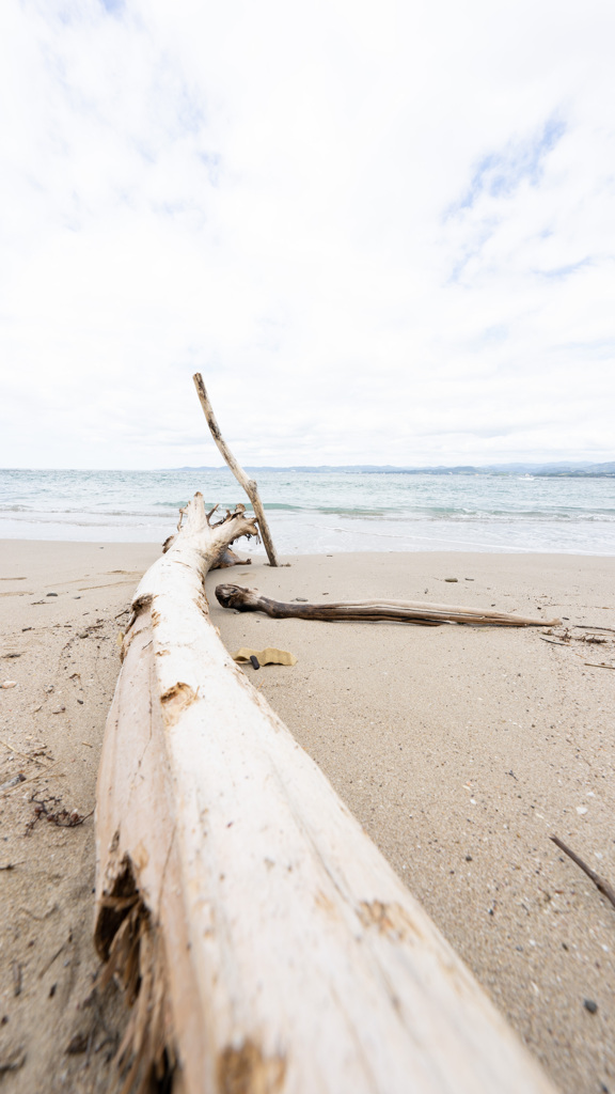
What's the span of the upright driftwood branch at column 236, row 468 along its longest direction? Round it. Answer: 143 centimetres.
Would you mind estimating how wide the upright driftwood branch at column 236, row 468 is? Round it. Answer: 6 centimetres.
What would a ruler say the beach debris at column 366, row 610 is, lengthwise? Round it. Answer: 152 centimetres.
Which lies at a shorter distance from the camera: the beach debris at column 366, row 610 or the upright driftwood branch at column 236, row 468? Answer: The beach debris.
